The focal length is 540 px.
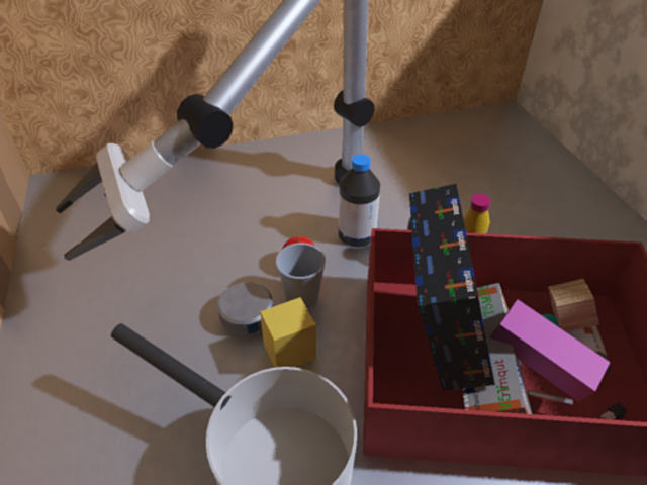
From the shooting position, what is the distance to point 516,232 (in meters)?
0.987

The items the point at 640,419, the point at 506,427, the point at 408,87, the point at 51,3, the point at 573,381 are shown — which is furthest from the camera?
the point at 408,87

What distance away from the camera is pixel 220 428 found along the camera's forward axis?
650 mm

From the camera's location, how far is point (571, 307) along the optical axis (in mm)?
739

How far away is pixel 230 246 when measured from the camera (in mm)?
962

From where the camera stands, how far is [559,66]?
3.808 feet

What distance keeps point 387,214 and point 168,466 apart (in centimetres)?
57.9

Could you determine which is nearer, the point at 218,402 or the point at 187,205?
the point at 218,402

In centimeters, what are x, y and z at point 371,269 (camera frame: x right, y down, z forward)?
(6.8, 3.8, 75.5)

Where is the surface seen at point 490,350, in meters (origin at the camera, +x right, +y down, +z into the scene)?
(0.217, 0.140, 0.694)

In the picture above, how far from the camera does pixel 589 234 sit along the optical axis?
98.3 cm

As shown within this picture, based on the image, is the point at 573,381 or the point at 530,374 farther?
the point at 530,374

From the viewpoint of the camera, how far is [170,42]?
1014 mm

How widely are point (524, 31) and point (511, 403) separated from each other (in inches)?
35.91

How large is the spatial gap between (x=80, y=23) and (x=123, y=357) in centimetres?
59.5

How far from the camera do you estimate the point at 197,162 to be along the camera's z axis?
1.149 meters

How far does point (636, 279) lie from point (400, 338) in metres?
0.359
